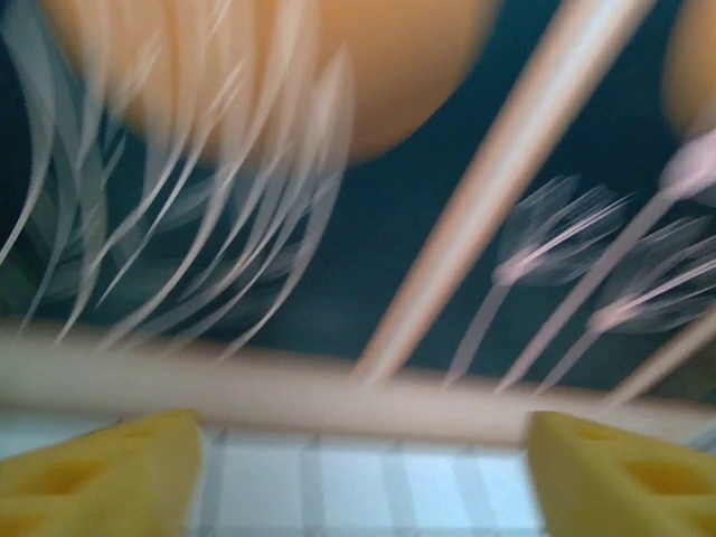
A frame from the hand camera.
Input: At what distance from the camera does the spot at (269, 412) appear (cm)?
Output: It's roughly 45.9 cm from the lens.
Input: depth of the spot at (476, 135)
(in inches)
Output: Depth: 11.6 in.
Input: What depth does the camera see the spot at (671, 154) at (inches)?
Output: About 12.9 in from the camera.
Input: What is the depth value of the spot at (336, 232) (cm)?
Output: The depth is 33.0 cm.
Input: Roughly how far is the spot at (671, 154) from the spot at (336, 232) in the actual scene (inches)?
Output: The distance is about 10.2 in.
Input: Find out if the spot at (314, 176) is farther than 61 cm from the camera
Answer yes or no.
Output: no
